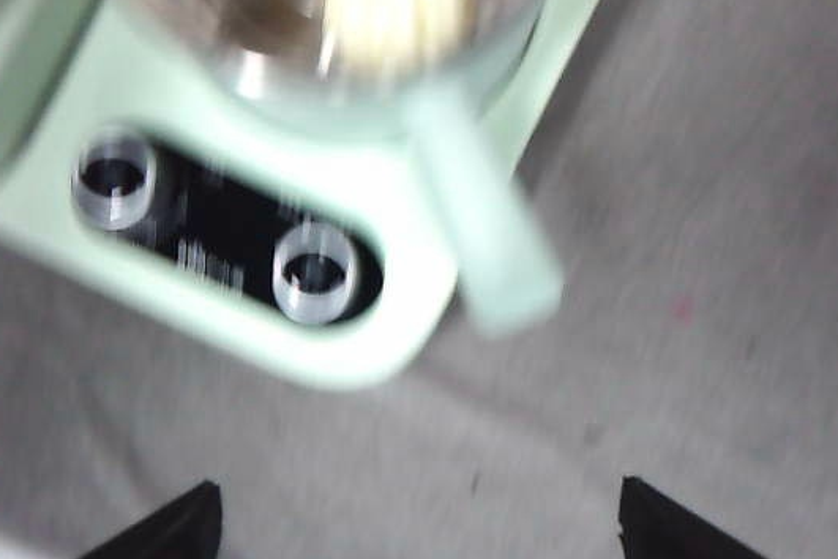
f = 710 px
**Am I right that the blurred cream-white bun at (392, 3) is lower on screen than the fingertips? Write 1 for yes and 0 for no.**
0.

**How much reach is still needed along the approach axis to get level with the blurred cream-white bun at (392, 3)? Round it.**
14 cm from the fingertips.

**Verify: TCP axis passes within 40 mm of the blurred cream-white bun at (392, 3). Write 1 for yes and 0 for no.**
0

